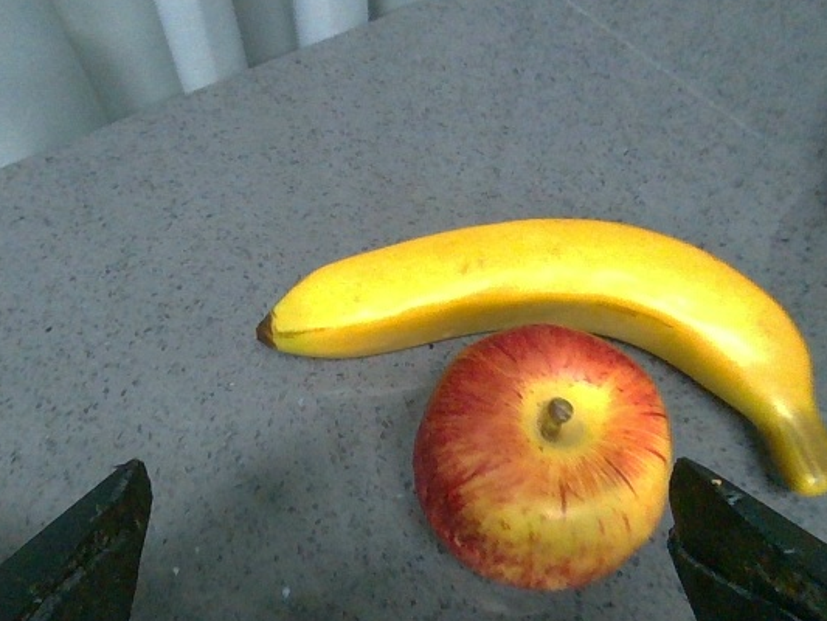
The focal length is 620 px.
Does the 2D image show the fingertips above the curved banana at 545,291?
No.
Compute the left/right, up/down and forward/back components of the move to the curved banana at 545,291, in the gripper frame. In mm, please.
62 mm to the right, then 23 mm down, then 117 mm forward.
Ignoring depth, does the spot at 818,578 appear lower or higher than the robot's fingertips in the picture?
Lower.
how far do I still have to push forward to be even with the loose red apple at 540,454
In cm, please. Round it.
About 4 cm.
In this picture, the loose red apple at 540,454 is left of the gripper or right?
Right.
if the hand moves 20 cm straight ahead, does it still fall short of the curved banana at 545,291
No.
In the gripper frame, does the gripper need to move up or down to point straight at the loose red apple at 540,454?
Down.
